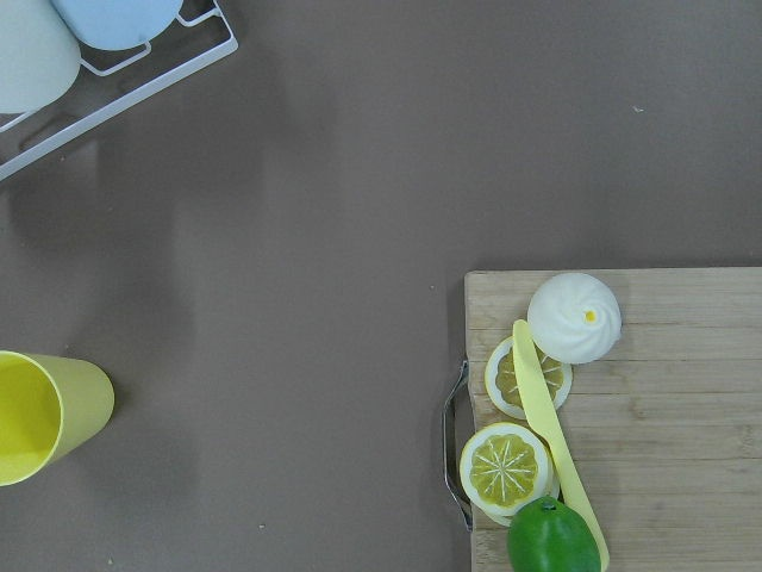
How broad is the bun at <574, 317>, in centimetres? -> 5.6 centimetres
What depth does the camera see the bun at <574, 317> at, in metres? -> 0.343 metres
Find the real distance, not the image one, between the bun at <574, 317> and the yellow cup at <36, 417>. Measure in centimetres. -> 36.8 centimetres
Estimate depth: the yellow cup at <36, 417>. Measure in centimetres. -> 38.3 centimetres
